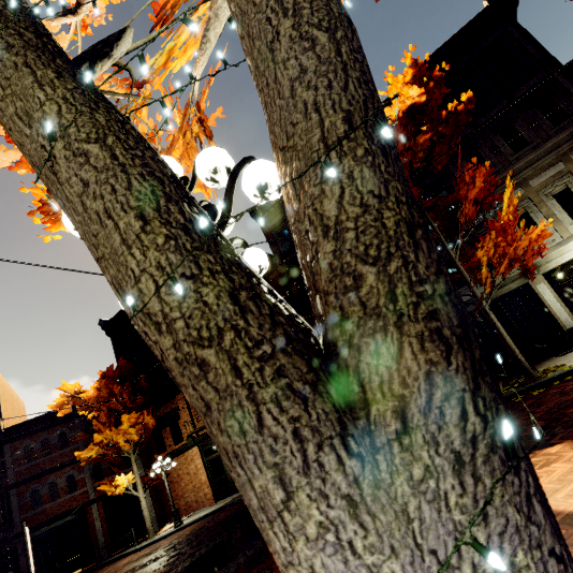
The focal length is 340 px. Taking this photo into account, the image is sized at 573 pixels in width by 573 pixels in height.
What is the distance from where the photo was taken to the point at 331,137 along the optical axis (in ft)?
2.83

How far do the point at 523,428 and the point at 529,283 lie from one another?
9.18 metres

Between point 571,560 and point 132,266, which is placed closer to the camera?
point 571,560

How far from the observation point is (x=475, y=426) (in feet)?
1.90

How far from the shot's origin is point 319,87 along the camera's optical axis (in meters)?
0.92

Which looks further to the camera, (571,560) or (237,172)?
(237,172)

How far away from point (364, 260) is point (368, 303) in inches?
3.9

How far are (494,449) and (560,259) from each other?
16.1m

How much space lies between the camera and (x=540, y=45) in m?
14.3

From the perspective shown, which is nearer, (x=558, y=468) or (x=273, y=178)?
(x=273, y=178)

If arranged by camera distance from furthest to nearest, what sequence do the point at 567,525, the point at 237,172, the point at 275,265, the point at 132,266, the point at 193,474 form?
the point at 193,474
the point at 275,265
the point at 567,525
the point at 237,172
the point at 132,266

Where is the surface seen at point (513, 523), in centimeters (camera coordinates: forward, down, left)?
(52, 38, -36)

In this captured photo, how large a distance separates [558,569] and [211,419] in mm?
659

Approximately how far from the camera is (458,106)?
419 inches

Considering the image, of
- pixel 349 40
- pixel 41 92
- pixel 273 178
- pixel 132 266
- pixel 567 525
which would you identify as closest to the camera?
pixel 132 266

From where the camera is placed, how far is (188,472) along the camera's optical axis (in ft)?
71.5

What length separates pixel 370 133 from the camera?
86 cm

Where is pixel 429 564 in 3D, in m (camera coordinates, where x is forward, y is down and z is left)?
(0.52, 0.44, -0.23)

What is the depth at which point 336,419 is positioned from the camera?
2.12 feet

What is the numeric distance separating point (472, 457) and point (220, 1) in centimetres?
277

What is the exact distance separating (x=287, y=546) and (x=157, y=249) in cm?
68

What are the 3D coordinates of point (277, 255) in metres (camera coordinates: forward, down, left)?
(20.61, -1.79, 0.51)

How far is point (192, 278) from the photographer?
0.80 metres
